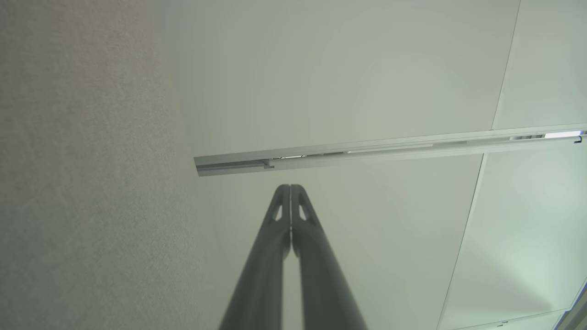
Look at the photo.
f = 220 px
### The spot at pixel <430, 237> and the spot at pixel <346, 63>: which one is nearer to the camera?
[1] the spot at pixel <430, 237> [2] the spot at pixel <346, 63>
2

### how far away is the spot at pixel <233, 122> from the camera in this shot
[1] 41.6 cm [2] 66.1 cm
2

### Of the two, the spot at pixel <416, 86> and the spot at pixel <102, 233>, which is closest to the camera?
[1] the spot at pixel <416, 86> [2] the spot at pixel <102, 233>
2

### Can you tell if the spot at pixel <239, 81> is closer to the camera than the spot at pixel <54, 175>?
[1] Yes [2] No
2

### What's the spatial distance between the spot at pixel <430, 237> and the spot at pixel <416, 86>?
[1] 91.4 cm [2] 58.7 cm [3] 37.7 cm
2

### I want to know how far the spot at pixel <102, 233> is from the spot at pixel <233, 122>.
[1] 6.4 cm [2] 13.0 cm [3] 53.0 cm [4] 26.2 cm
3

